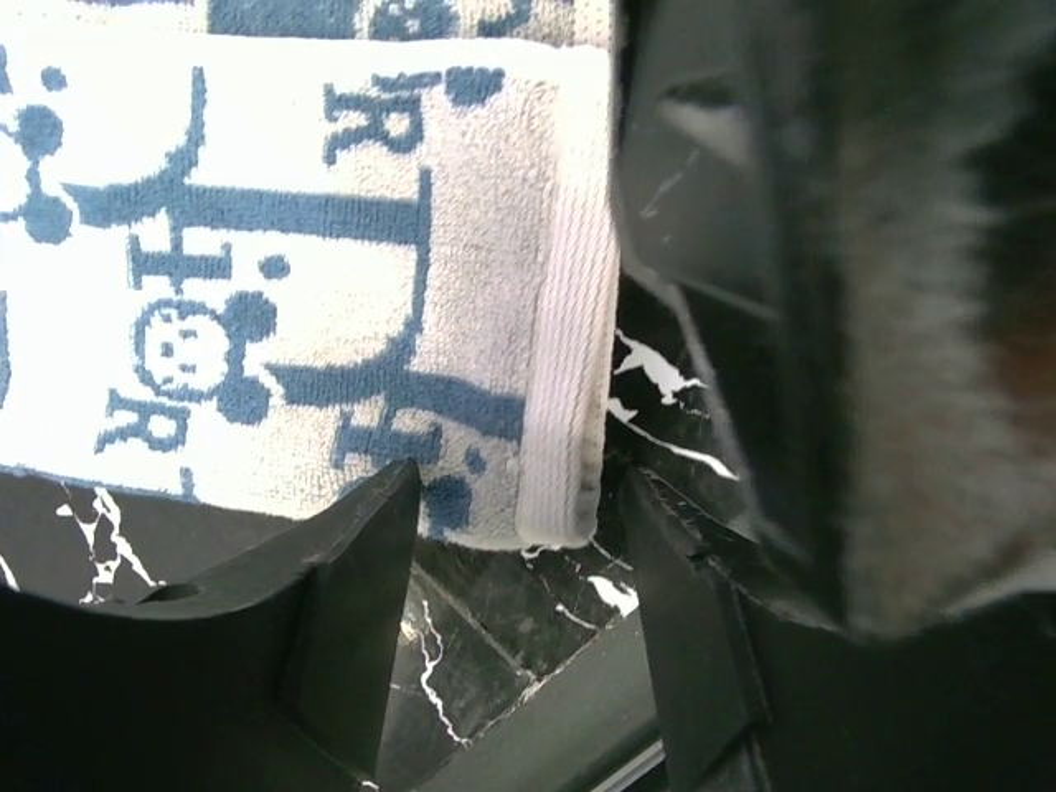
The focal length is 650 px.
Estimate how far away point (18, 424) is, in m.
0.16
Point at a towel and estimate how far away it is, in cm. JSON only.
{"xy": [299, 263], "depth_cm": 14.7}
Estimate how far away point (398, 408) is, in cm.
14.9
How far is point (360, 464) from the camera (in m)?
0.15
